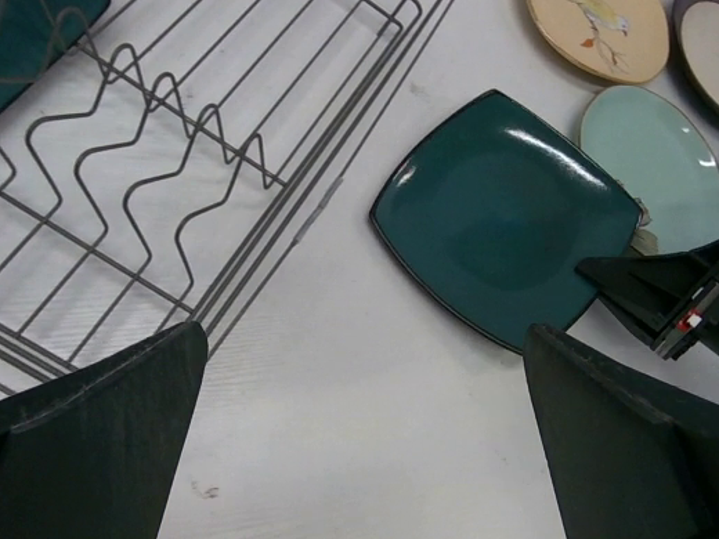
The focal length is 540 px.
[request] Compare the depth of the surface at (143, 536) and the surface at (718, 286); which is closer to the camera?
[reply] Pretty sure it's the surface at (143, 536).
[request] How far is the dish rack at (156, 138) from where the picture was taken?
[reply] Estimated at 378 millimetres.
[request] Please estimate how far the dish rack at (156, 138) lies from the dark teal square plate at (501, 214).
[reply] I'd say 260 millimetres.
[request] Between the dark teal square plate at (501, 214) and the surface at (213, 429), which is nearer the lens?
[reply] It's the surface at (213, 429).
